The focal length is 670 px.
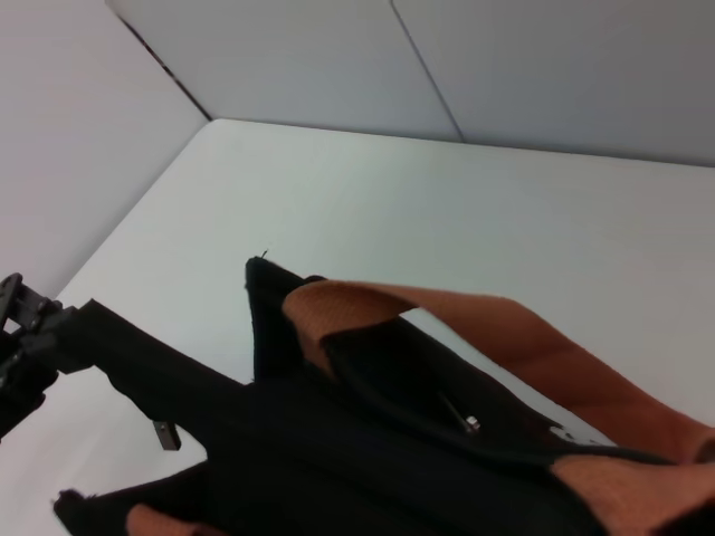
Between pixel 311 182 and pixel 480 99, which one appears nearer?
pixel 480 99

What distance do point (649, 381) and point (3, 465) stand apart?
0.571 m

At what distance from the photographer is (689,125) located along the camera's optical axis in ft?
1.424

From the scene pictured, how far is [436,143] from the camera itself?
0.604 m

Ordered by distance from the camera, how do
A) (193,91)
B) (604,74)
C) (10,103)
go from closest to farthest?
(604,74)
(10,103)
(193,91)

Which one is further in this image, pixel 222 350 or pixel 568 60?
pixel 222 350

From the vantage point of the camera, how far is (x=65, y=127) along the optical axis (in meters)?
0.771

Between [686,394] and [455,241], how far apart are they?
20.4cm

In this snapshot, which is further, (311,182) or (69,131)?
(69,131)

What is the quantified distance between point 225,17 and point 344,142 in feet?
0.534

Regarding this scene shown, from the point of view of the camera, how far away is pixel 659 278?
417 millimetres

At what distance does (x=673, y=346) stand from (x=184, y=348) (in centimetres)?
40.4

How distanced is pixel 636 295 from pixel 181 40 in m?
0.562

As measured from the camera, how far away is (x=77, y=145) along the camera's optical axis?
78.5 centimetres

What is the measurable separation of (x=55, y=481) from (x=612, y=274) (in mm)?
486

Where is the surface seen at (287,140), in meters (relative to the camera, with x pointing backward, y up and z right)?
(-0.744, 0.142, -0.085)

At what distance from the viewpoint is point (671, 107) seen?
430 millimetres

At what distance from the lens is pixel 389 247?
55.5 cm

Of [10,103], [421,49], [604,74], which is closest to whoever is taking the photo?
[604,74]

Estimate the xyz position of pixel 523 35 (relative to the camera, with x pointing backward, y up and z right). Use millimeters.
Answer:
(-448, 154, 104)

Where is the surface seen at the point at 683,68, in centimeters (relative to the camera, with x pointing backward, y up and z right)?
(-39.9, 11.8, 18.6)

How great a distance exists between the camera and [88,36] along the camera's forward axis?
763 millimetres

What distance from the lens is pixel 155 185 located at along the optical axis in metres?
0.831
